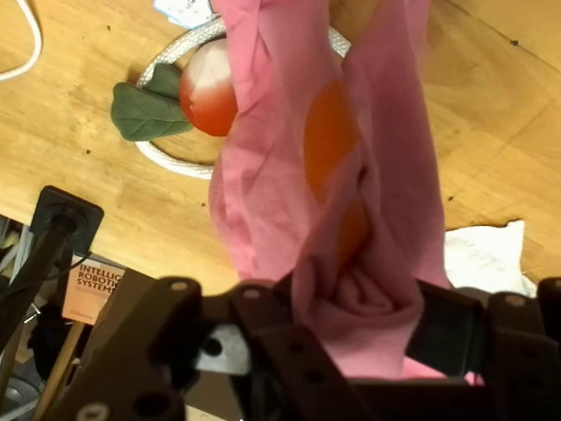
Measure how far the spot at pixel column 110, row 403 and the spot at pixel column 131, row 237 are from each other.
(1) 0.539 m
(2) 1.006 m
1
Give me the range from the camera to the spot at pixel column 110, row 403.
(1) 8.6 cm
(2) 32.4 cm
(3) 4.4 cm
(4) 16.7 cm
1
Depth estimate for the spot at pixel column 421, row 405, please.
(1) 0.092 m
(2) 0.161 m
1
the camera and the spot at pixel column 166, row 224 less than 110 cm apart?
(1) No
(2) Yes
2
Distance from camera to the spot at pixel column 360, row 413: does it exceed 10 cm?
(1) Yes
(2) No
2
